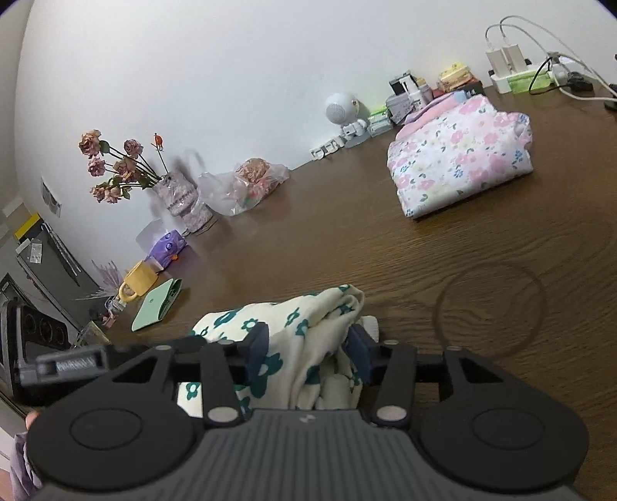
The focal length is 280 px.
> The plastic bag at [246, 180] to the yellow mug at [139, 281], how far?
469 millimeters
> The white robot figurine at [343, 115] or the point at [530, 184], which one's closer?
The point at [530, 184]
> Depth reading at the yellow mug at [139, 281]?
802 millimeters
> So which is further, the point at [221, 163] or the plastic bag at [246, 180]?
The point at [221, 163]
